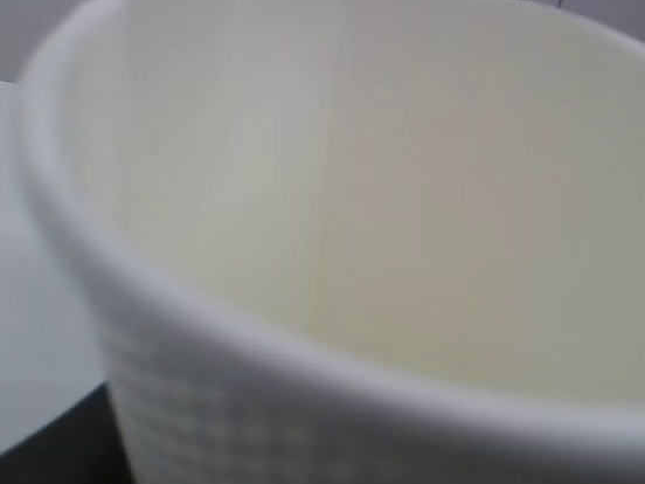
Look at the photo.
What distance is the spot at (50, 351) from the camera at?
around 27.3 cm
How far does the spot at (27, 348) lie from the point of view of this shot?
around 27.2 cm
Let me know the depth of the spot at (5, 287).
around 30.2 cm
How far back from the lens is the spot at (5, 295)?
around 29.7 cm
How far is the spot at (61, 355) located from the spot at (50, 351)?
around 0.6 cm
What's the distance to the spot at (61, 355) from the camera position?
around 27.2 cm
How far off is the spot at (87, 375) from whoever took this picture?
around 26.5 cm
